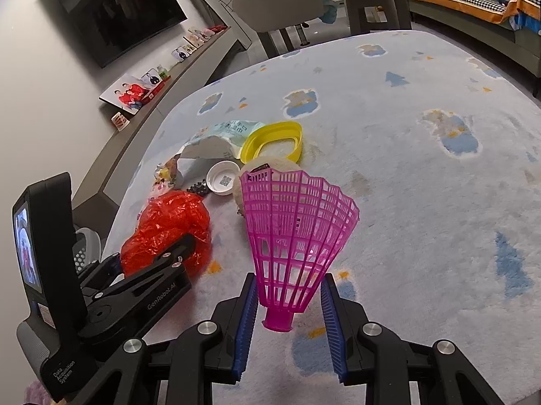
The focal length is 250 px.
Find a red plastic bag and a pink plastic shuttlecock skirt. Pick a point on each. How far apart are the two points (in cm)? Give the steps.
Red plastic bag: at (177, 213), depth ≈ 20.8 cm
Pink plastic shuttlecock skirt: at (299, 218), depth ≈ 10.2 cm
Difference across the image ≈ 10.6 cm
Depth difference = 20.8 − 10.2 = 10.6 cm
Straight-line distance = √(difference across the image² + depth difference²) = √(10.6² + 10.6²) = 15.0 cm
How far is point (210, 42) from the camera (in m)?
1.66
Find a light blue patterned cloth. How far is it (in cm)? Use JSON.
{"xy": [478, 242], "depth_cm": 14.7}
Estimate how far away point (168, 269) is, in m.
0.15
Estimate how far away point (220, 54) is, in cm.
175.9
